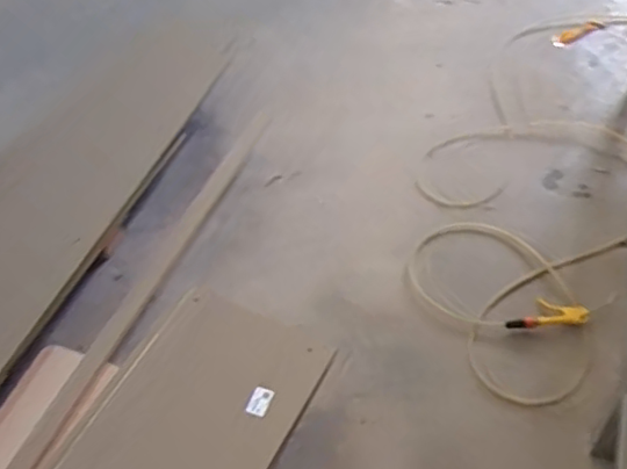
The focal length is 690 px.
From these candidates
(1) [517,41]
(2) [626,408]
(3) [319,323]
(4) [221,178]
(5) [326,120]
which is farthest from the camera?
(1) [517,41]

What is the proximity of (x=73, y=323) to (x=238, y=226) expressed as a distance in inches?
19.95

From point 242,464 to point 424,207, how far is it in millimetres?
898

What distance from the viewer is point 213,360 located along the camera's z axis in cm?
147.7

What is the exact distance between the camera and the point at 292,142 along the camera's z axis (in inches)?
81.34

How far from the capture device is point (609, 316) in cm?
163.8

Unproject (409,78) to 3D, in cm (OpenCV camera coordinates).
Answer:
(31.3, -51.0, 226.8)

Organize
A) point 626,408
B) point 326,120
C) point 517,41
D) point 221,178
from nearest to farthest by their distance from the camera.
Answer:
1. point 626,408
2. point 221,178
3. point 326,120
4. point 517,41

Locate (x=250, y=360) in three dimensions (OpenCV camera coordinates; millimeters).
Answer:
(-136, 271, 1477)

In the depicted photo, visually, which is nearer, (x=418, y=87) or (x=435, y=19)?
(x=418, y=87)

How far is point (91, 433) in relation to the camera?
4.550 ft

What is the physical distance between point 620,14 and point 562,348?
137.4 cm

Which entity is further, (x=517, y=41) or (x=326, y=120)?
(x=517, y=41)

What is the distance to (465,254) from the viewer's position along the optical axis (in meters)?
1.826

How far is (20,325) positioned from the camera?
1.590 meters

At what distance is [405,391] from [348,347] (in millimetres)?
177

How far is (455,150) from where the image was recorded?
6.675 feet

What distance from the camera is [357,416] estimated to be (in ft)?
5.107

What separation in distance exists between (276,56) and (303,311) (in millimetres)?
889

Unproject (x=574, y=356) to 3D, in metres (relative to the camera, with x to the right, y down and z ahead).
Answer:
(0.603, 0.283, 1.596)

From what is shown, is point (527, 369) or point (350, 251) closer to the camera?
point (527, 369)

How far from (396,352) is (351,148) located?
669 mm

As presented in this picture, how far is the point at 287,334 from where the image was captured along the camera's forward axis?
1.507 m
